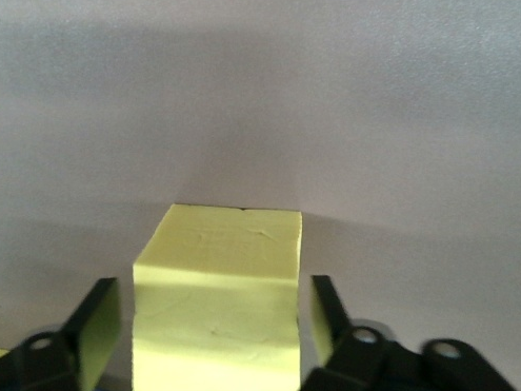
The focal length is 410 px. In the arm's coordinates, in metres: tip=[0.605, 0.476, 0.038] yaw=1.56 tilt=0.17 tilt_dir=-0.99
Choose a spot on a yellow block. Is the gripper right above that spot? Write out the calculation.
Yellow block: pixel (221, 298)
Where the gripper would land: (214, 290)
Offset right in the picture ≈ 0.008 m
Offset up in the picture ≈ 0.013 m
Picture right, in the arm's axes = (cos(yaw), sin(yaw)) = (cos(1.56), sin(1.56)) = (0.011, 1.000)
Picture up, in the arm's axes = (-sin(yaw), cos(yaw)) = (-1.000, 0.011)
Move = offset right × picture right + offset up × picture up = 0.008 × (0.011, 1.000) + 0.013 × (-1.000, 0.011) = (-0.013, 0.008) m
Target = tip + move = (0.605, 0.476) + (-0.013, 0.008) = (0.592, 0.484) m
Length of the move = √((-0.013)² + 0.008²) = 0.015 m
Lined up (within 0.02 m)? 0.015 < 0.02, so yes
